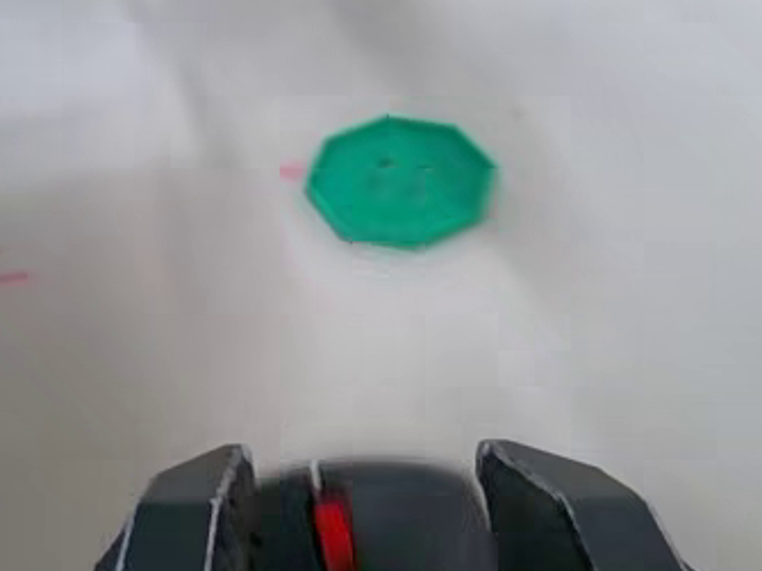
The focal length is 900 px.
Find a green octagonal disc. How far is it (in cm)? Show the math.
Position in the image: (394, 183)
Endpoints: (312, 169), (487, 195)
Apparent span = sqrt((487 - 312)^2 + (195 - 169)^2) = 177 px
Physical span: about 4.6 cm
Depth = focal length * physical span / apparent span = 900 * 4.6 / 177 = 23.4 cm
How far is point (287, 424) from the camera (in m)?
0.196
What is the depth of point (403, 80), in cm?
26.5
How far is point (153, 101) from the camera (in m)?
0.270
